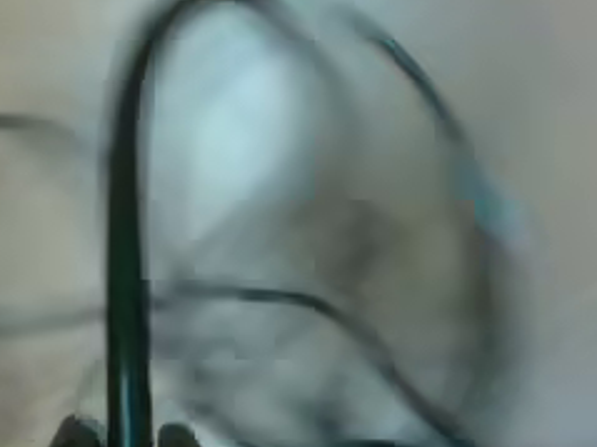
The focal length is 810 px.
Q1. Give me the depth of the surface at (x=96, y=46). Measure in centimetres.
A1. approximately 31.3 centimeters

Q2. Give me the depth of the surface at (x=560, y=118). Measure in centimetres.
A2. approximately 31.8 centimeters

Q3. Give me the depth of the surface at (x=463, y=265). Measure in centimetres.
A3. approximately 32.6 centimeters

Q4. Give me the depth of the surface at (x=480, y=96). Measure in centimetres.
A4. approximately 31.6 centimeters

